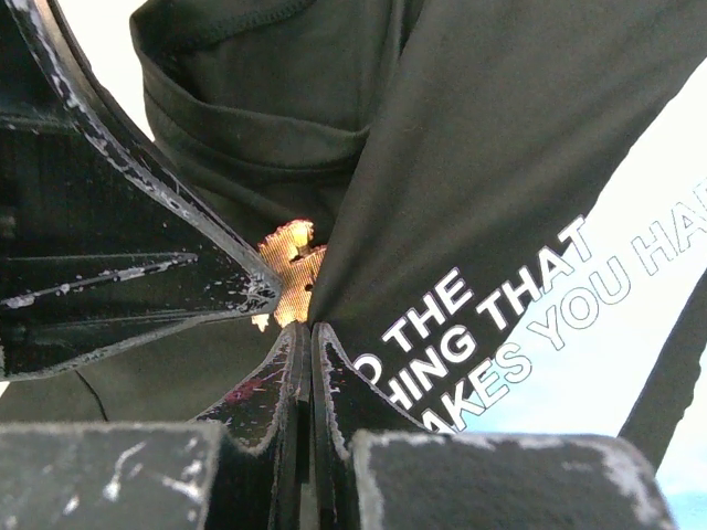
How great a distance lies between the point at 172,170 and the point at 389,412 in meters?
0.077

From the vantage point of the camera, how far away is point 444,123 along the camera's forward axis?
0.527ft

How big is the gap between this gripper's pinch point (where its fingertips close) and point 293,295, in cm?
1.8

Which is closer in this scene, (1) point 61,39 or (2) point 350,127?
(1) point 61,39

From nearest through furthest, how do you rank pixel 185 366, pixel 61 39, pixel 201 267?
pixel 61 39 → pixel 201 267 → pixel 185 366

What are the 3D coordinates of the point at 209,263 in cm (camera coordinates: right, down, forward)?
(-4.0, 0.0, 13.1)

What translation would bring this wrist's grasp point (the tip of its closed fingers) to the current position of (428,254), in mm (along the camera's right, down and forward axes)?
(38, -25, 9)

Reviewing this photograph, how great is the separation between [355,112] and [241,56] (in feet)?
0.176

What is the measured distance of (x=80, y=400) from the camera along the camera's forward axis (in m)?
0.190

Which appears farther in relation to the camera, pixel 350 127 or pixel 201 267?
pixel 350 127

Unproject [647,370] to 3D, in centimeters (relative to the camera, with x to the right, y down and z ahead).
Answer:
(9.3, 3.3, 15.6)

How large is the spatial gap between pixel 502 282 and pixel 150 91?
0.490ft

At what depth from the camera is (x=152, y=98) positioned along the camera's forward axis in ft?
0.598

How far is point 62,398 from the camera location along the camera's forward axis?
19.3 cm

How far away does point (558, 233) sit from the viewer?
159 millimetres

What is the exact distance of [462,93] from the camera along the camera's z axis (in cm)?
16.2

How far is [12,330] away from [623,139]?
183 mm

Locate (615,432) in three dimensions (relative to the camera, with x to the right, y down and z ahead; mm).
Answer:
(83, 53, 155)

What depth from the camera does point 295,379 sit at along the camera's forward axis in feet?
0.321

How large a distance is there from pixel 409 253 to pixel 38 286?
0.345ft

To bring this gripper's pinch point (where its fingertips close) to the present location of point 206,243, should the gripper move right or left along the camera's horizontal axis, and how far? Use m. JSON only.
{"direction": "left", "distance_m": 0.026}

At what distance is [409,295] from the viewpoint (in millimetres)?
157

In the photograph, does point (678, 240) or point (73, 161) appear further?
point (678, 240)

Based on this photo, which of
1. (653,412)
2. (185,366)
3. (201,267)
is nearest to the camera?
(201,267)

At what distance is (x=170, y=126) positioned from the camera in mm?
180

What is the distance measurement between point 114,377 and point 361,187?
0.408ft

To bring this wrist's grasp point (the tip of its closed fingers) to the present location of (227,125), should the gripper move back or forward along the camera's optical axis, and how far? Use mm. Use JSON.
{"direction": "forward", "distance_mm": 23}
